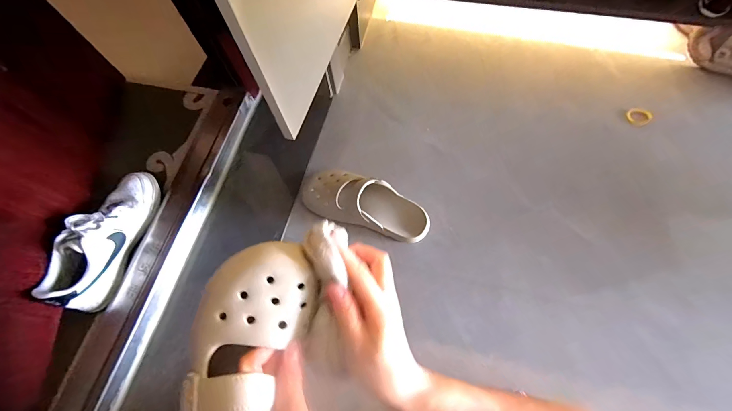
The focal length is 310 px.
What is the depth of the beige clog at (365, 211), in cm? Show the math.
Edges: (304, 184), (430, 222)
Real size: about 25.5 cm
Apparent size = sqrt((430 - 304)^2 + (222 - 184)^2) = 132 px
Depth = focal length * real size / apparent size = 310 * 25.5 / 132 = 59.9 cm
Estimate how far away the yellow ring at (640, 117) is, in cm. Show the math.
Edges: (624, 113), (652, 119)
Real size: about 6.2 cm
Apparent size = sqrt((652 - 624)^2 + (119 - 113)^2) = 29 px
Depth = focal length * real size / apparent size = 310 * 6.2 / 29 = 66.3 cm
